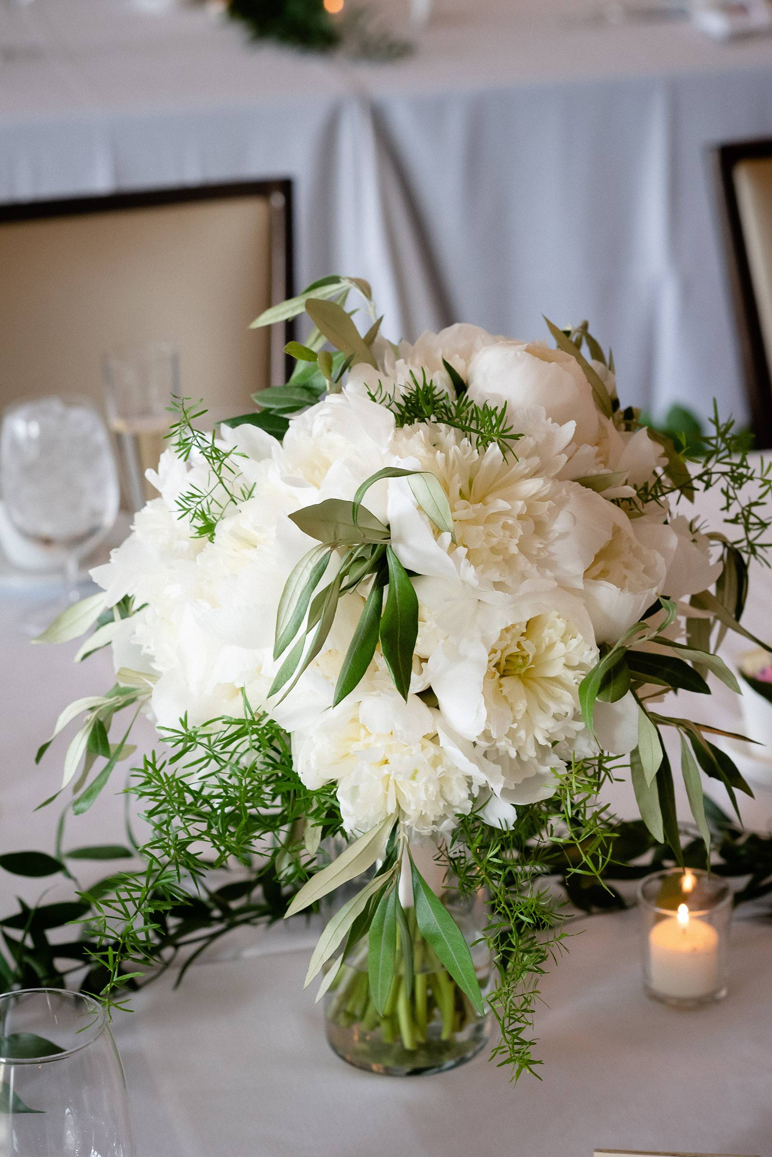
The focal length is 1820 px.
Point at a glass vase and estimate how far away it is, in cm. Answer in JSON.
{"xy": [410, 1006], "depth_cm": 103.8}
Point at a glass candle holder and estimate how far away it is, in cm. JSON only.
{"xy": [685, 936], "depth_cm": 107.0}
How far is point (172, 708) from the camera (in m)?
0.975
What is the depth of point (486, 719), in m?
0.896
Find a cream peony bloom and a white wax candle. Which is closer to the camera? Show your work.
Cream peony bloom: pixel (392, 761), depth ≈ 91.1 cm
White wax candle: pixel (683, 956), depth ≈ 107.7 cm
Depths: 91.1 < 107.7
Closer to the camera: cream peony bloom
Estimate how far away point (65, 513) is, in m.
1.582
